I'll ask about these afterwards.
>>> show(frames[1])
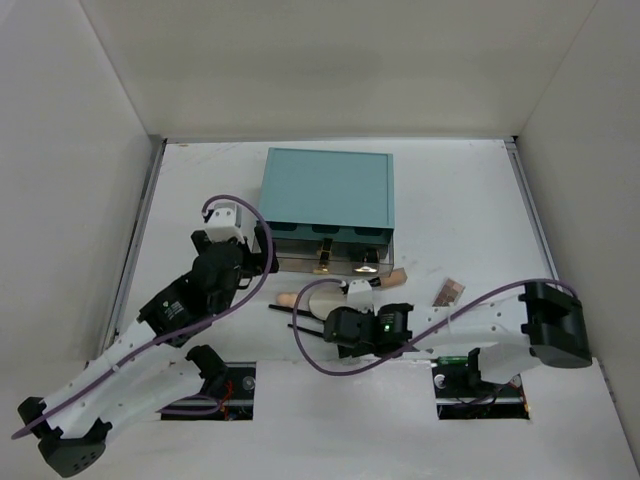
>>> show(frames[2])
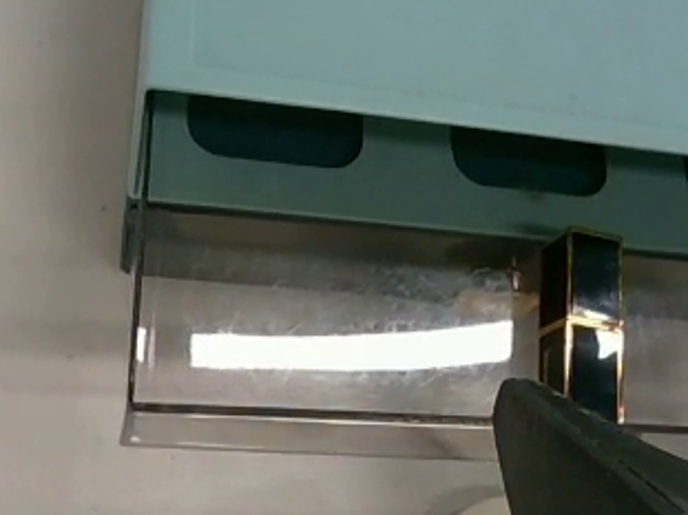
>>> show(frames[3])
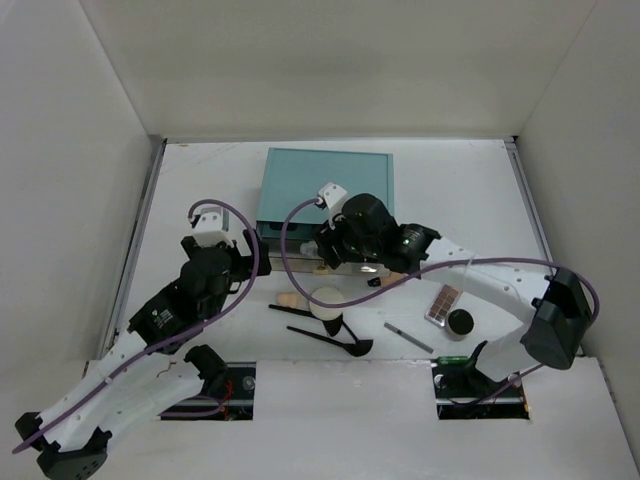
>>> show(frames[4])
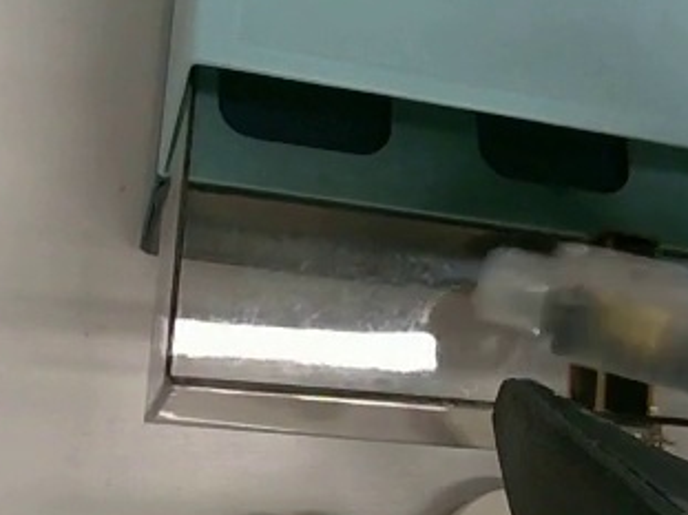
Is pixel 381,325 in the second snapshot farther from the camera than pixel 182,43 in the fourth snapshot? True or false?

true

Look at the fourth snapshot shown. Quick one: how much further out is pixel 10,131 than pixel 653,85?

around 3.8 inches

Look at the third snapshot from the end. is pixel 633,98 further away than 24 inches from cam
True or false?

false

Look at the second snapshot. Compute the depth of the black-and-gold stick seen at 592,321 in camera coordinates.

around 12.6 inches

